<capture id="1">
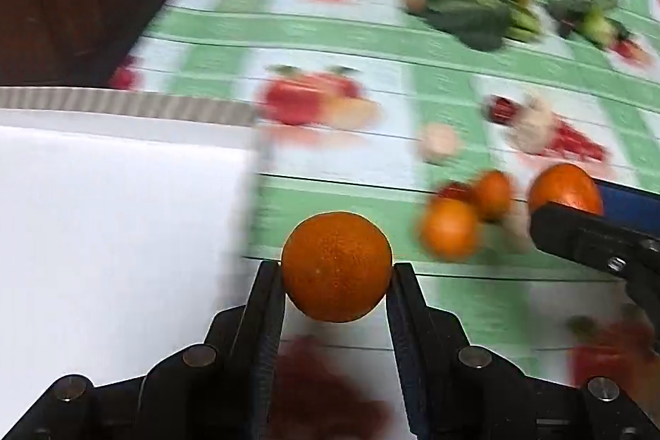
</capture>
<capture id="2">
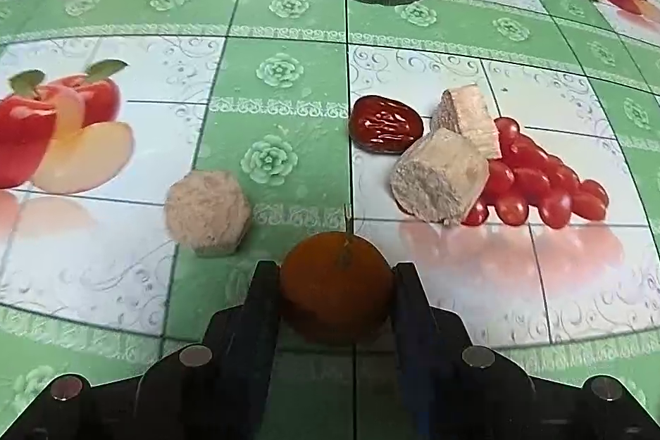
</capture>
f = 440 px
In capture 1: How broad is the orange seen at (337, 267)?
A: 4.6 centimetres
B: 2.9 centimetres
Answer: B: 2.9 centimetres
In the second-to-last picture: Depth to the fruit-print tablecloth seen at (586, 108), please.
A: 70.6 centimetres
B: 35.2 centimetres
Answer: B: 35.2 centimetres
